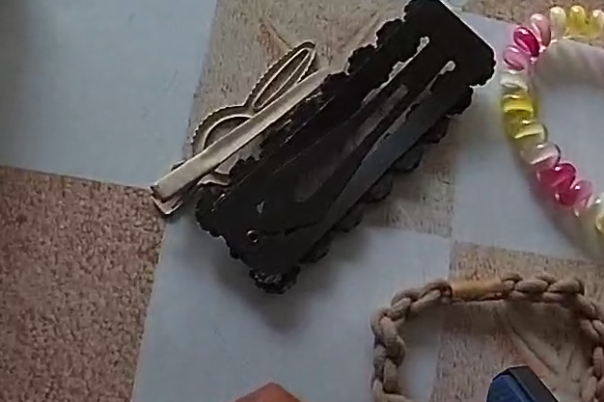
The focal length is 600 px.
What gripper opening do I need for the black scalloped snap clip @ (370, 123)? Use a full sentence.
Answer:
The breadth of the black scalloped snap clip @ (370, 123) is about 2.8 centimetres.
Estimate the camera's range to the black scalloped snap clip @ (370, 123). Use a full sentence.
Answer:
The black scalloped snap clip @ (370, 123) appears at a camera distance of 13.5 centimetres.
